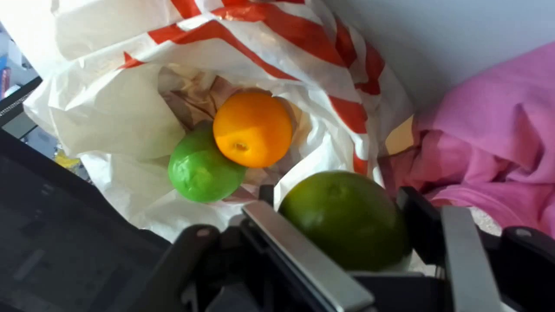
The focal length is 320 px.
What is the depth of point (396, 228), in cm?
13.3
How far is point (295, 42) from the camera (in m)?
0.198
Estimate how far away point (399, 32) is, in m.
0.235
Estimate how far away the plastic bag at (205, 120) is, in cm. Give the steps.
Real size ≈ 32.3 cm
Edge pixels: (34, 120), (402, 120)
Apparent size = 402 - 34 = 368 px
Distance = focal length · real size / apparent size = 320 · 32.3 / 368 = 28.1 cm
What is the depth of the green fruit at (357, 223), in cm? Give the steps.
Real size ≈ 5.1 cm
Edge pixels: (307, 178), (399, 262)
Apparent size = √((399 - 307)² + (262 - 178)²) = 125 px
Distance = focal length · real size / apparent size = 320 · 5.1 / 125 = 13.1 cm
